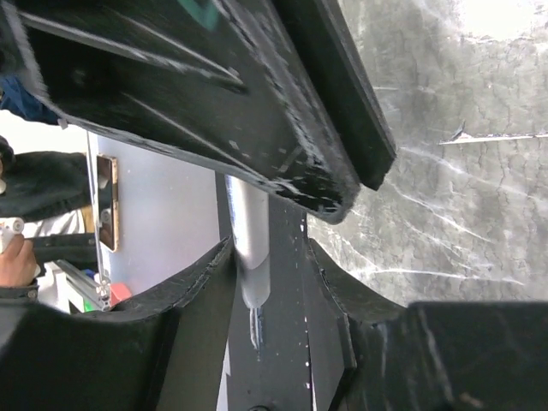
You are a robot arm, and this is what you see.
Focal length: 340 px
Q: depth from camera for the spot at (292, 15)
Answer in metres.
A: Depth: 0.063 metres.
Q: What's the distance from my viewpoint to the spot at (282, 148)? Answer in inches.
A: It's roughly 3.0 inches from the lens.
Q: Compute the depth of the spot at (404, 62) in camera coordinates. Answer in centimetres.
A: 20.7 centimetres from the camera.
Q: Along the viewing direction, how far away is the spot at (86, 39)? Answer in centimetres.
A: Close to 7.1 centimetres.
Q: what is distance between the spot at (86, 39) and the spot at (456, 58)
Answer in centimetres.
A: About 18.7 centimetres, straight-line.
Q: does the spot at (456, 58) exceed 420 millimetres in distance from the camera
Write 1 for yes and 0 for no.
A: 0
